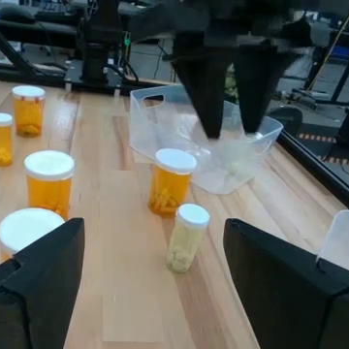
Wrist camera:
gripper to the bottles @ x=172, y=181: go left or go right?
right
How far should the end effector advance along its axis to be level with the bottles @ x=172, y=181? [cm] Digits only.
22.0
